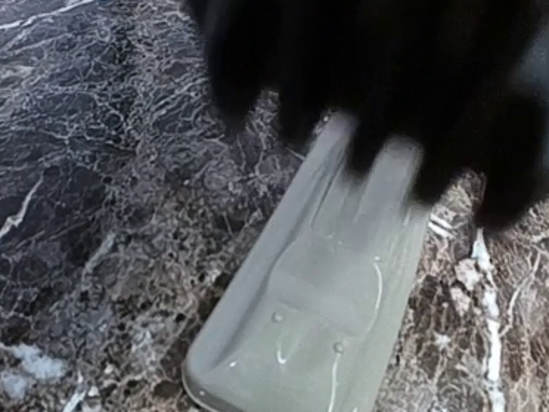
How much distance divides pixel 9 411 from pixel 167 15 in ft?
0.710

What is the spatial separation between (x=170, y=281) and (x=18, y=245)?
50 millimetres

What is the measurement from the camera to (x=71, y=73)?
8.20 inches

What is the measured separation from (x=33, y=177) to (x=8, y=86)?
0.061 meters

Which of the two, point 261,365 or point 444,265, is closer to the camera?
point 261,365

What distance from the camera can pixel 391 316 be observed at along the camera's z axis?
136mm

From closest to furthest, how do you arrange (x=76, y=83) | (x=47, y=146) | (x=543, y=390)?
1. (x=543, y=390)
2. (x=47, y=146)
3. (x=76, y=83)

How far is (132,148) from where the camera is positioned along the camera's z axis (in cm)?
18.3

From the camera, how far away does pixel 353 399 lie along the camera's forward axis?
0.385 ft

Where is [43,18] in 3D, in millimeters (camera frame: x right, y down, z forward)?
(-119, -102, 237)

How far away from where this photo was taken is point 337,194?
159 millimetres

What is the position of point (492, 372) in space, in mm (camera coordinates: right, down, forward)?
(75, 54, 154)

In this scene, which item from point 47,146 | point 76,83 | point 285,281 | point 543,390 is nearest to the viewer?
point 285,281

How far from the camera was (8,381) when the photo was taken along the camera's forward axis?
11.5 cm

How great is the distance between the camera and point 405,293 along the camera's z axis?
14.5cm

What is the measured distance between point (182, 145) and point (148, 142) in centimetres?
1.3

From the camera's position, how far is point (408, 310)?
0.534 ft

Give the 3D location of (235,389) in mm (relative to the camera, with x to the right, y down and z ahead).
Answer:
(-8, 42, 111)

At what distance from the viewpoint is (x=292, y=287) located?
131mm

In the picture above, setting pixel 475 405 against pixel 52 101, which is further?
pixel 52 101

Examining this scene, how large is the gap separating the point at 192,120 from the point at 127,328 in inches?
3.80

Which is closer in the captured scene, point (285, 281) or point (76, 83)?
point (285, 281)

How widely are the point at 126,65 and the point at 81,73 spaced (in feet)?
0.068
